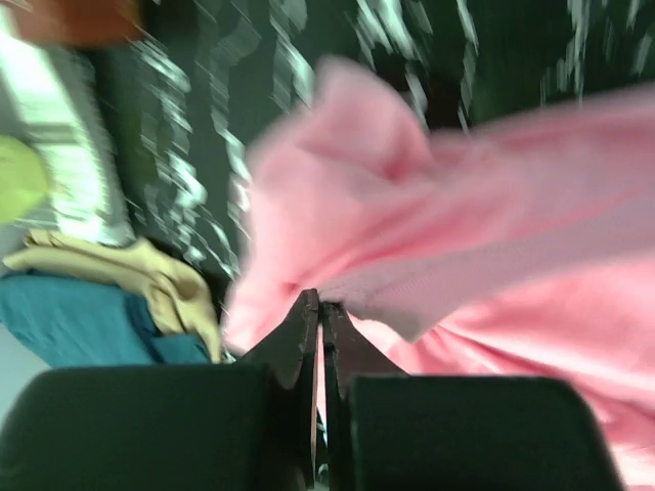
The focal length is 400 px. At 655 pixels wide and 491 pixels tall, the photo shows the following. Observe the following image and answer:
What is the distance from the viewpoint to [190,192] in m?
0.312

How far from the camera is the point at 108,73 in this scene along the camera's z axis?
0.991 feet

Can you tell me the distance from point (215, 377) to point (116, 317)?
13.73 inches

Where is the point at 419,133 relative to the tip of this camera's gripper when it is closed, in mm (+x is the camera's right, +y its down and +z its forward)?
(49, -80, 59)

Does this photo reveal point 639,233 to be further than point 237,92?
No

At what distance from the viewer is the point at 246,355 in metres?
0.090

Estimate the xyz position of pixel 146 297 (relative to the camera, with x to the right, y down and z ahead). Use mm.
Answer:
(-163, 43, 355)

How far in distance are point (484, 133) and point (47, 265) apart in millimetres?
446

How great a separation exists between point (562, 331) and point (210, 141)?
0.250 meters

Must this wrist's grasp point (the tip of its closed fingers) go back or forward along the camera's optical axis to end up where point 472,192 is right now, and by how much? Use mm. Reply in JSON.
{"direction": "forward", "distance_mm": 47}

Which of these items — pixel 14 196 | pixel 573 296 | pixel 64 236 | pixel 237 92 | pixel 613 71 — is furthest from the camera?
pixel 64 236

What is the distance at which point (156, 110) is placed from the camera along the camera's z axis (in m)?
0.295

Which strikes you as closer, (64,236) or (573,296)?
(573,296)

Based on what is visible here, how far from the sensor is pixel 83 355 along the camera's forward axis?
0.393 m

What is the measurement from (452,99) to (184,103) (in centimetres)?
18.5

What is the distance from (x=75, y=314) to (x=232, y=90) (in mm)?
269

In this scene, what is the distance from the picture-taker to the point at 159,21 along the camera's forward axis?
0.865ft

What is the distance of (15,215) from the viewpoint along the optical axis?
1.168 feet

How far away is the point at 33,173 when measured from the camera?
13.94 inches

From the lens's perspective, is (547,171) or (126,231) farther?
(126,231)

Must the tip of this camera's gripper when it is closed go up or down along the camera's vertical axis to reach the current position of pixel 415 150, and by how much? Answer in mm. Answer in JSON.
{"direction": "up", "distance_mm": 71}

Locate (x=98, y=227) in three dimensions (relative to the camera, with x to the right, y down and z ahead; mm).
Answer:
(-201, -19, 345)

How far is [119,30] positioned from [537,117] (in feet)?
0.846

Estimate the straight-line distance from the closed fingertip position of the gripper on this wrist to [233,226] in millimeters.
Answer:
175

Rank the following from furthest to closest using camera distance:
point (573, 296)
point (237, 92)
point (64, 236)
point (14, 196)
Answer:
point (64, 236) > point (14, 196) > point (237, 92) > point (573, 296)

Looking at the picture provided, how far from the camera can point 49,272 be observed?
424 mm

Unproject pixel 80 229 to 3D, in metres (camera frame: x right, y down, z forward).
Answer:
(-0.235, -0.019, 0.374)
